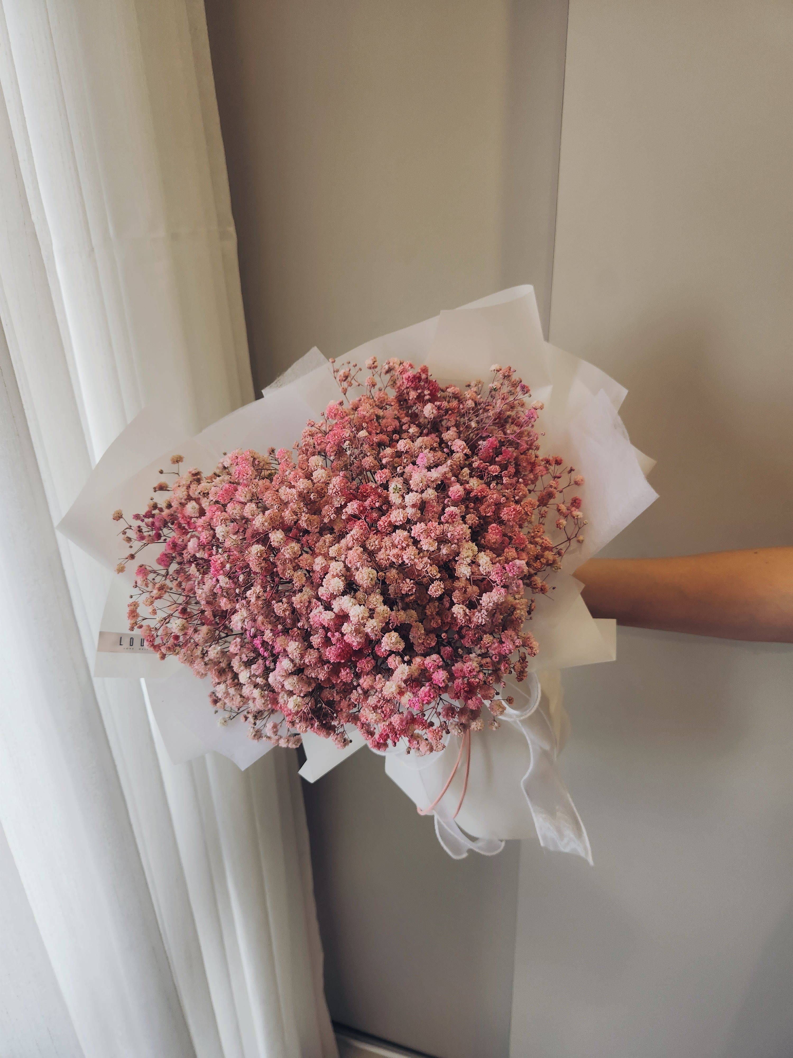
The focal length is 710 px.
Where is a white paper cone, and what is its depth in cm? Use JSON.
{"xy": [553, 616], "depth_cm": 49.7}
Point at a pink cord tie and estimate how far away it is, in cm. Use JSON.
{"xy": [452, 777], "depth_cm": 58.1}
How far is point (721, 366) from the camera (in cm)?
64.4
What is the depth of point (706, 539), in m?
0.702
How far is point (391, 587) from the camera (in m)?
0.417
